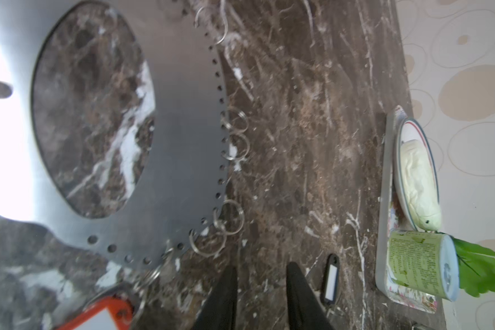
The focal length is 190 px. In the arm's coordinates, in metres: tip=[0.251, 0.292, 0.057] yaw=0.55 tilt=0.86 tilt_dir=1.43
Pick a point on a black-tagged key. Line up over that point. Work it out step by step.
Black-tagged key: pixel (330, 279)
Where the gripper would land: (218, 252)
Offset right in the image ≈ 0.124 m
Offset up in the image ≈ -0.043 m
Image right, in the arm's axes = (cos(yaw), sin(yaw)) = (cos(0.55), sin(0.55)) = (0.853, 0.523)
Image up, in the arm's axes = (-sin(yaw), cos(yaw)) = (-0.523, 0.853)
Move = offset right * image right + offset up * image up = 0.124 * (0.853, 0.523) + (-0.043) * (-0.523, 0.853) = (0.128, 0.028) m
New position = tip + move = (0.251, 0.292) + (0.128, 0.028) = (0.379, 0.320) m
Length of the move = sqrt(0.128^2 + 0.028^2) = 0.131 m
Lined up before moving (within 0.02 m)? 0.131 >= 0.02, so no
